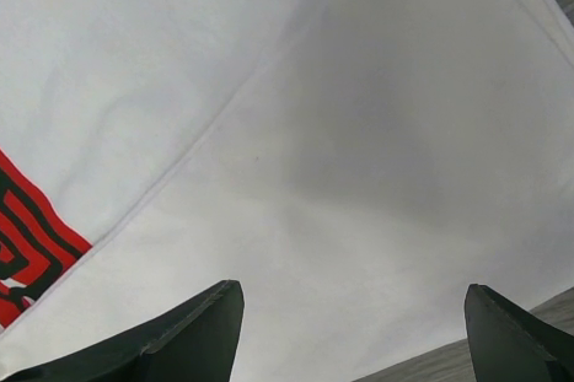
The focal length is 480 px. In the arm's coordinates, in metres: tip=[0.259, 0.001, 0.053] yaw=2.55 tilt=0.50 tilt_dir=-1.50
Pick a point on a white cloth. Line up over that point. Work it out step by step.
White cloth: pixel (424, 140)
Going straight down, the gripper lands at: (385, 236)
Gap right in the picture ≈ 0.013 m
Gap up in the picture ≈ 0.039 m
Picture right, in the arm's axes = (cos(yaw), sin(yaw)) = (cos(2.55), sin(2.55)) = (-0.830, 0.558)
Picture up, in the arm's axes = (-sin(yaw), cos(yaw)) = (-0.558, -0.830)
Move = gap right × picture right + gap up × picture up = 0.013 × (-0.830, 0.558) + 0.039 × (-0.558, -0.830) = (-0.033, -0.025) m
New position = tip + move = (0.259, 0.001) + (-0.033, -0.025) = (0.226, -0.024) m
Length of the move = √((-0.033)² + (-0.025)²) = 0.041 m
Lined up before the move (within 0.02 m)? 0.041 ≥ 0.02, so no
